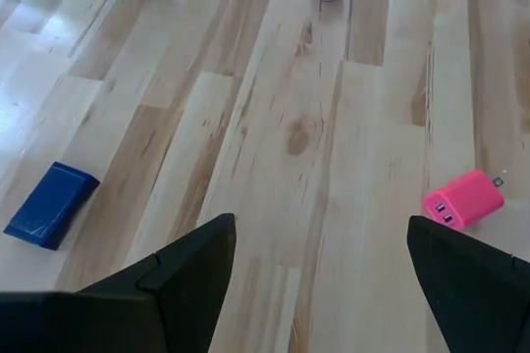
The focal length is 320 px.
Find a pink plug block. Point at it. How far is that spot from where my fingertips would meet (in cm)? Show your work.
Where the fingertips would meet: at (322, 234), depth ≈ 11.0 cm
Pink plug block: at (464, 199), depth ≈ 22.7 cm
Forward = object depth − fingertip depth = 22.7 − 11.0 = 11.7 cm
Right of the fingertips ≈ 11.4 cm
Down from the fingertips ≈ -0.4 cm
Distance = √(forward² + right² + down²) = √(11.7² + 11.4² + (-0.4)²) = 16.3 cm
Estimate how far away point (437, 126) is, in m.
0.290
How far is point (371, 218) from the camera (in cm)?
25.4
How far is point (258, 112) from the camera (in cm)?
29.3
